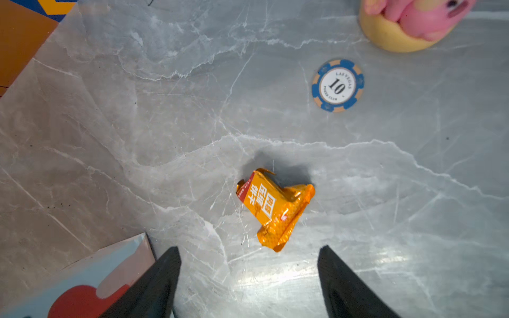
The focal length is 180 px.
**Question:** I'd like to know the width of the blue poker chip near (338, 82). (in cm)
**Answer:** 4

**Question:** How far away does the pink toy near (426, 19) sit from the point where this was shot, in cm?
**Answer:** 11

